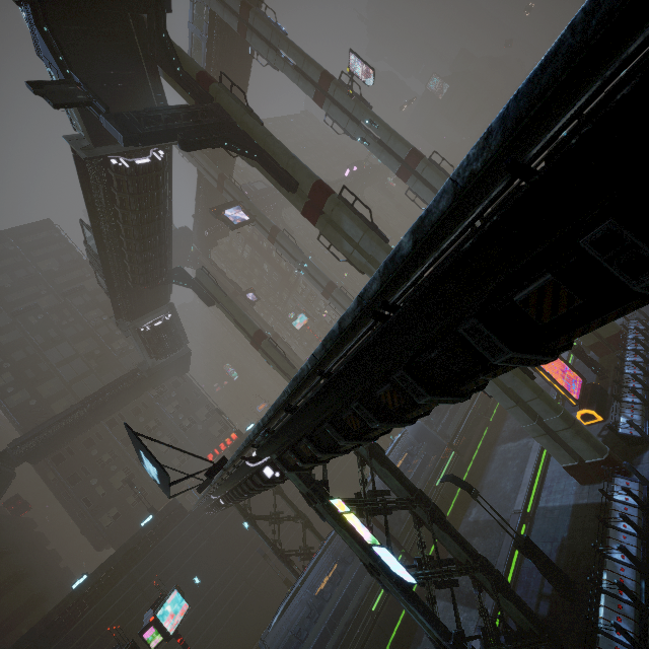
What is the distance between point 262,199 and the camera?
5541 centimetres

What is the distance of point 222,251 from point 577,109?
81.8 meters

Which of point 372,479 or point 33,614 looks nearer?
point 372,479

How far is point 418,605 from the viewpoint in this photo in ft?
32.4

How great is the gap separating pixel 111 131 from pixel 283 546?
3605 cm

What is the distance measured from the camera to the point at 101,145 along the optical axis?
17.7m

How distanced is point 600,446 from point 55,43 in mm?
28728

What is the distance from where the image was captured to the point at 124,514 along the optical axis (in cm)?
3666

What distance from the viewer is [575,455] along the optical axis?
14.9 metres

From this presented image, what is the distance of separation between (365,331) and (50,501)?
96319 mm

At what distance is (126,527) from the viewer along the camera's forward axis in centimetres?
3728

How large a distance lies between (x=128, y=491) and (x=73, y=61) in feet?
137

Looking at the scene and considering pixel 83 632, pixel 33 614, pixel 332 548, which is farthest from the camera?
pixel 33 614

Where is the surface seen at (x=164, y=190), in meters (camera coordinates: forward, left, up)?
(21.41, 10.54, 8.86)

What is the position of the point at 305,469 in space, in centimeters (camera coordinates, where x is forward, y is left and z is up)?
(973, 56, -433)

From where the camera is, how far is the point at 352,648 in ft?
53.0

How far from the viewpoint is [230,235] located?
7350 cm

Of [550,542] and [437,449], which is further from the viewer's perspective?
[437,449]

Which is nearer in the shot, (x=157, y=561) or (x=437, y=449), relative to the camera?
(x=437, y=449)

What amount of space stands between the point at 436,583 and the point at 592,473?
973 centimetres

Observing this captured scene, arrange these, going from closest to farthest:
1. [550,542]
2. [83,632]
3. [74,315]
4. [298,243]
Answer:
[550,542] → [83,632] → [74,315] → [298,243]

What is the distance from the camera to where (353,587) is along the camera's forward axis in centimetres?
1969

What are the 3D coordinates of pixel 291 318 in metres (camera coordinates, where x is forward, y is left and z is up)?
(77.69, 7.89, 1.34)
